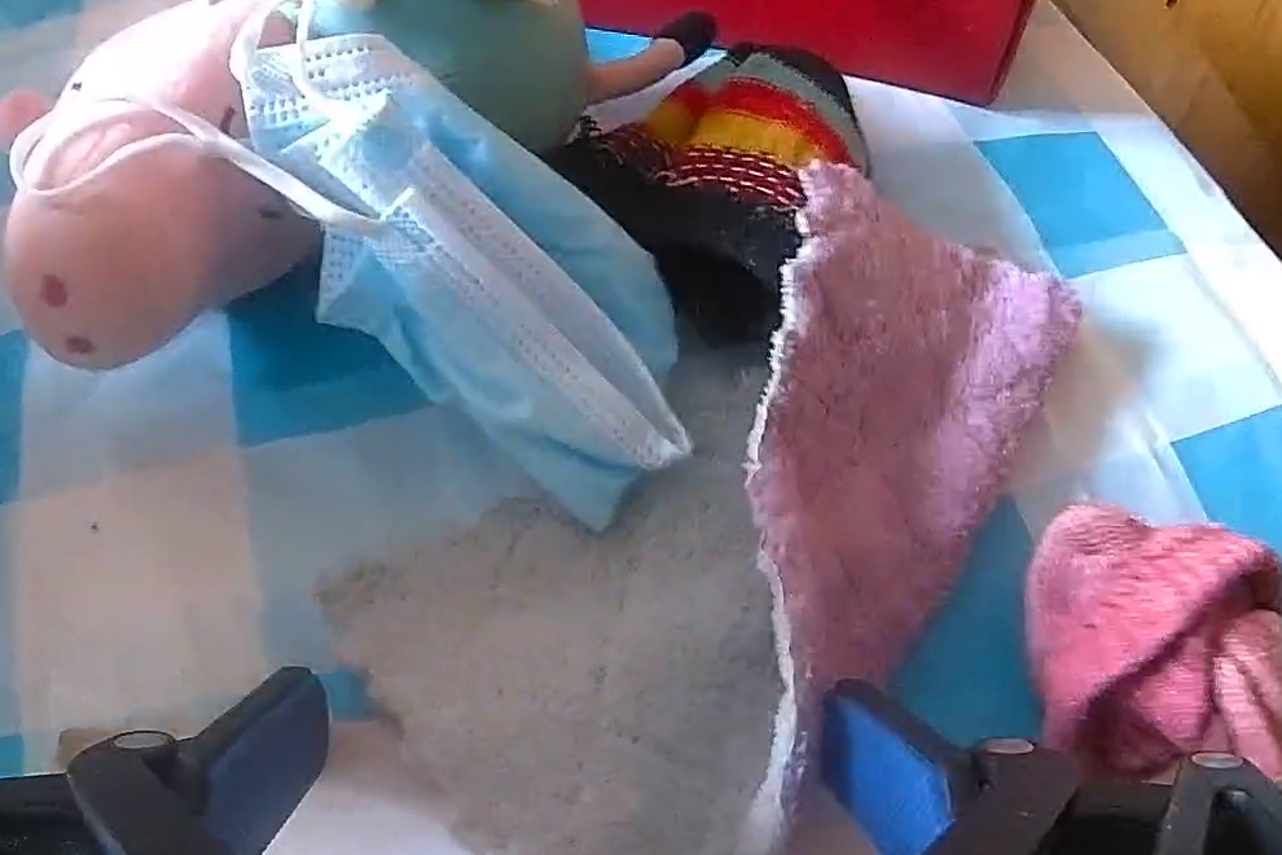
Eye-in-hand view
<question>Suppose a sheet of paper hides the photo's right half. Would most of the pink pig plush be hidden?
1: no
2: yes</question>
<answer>1</answer>
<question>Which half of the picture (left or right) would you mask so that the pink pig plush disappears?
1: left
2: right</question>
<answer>1</answer>
